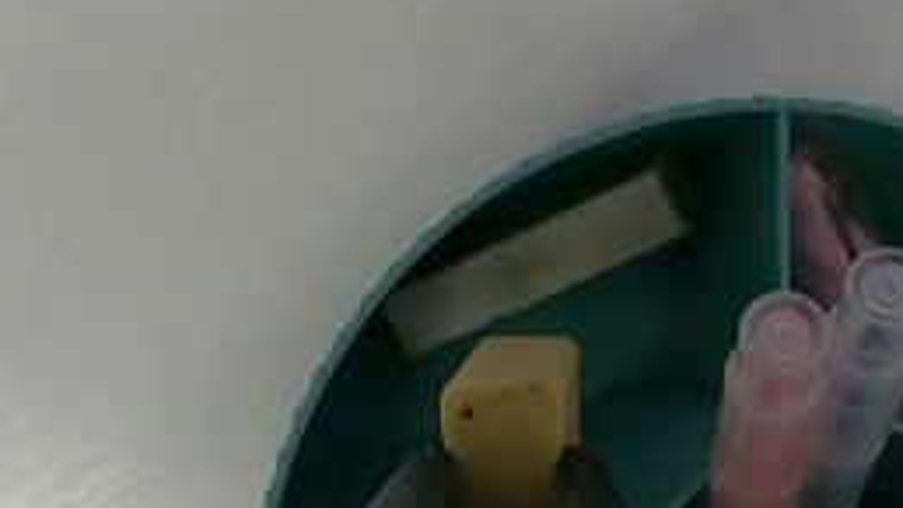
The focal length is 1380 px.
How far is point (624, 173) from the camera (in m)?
0.23
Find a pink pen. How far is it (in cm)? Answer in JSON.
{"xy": [768, 429], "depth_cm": 13.7}
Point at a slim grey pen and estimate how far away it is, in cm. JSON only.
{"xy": [862, 376], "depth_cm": 13.5}
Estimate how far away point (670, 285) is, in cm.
25.1
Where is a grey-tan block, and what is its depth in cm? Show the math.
Location: (530, 261)
Endpoints: (393, 334), (671, 200)
Span in the image = sqrt((671 - 393)^2 + (334 - 200)^2) = 309 px
Real span: about 5.3 cm
Distance = focal length * real span / span in the image = 1380 * 5.3 / 309 = 23.7 cm
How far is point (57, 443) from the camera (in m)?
0.27
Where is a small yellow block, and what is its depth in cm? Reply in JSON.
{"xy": [509, 415], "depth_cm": 14.8}
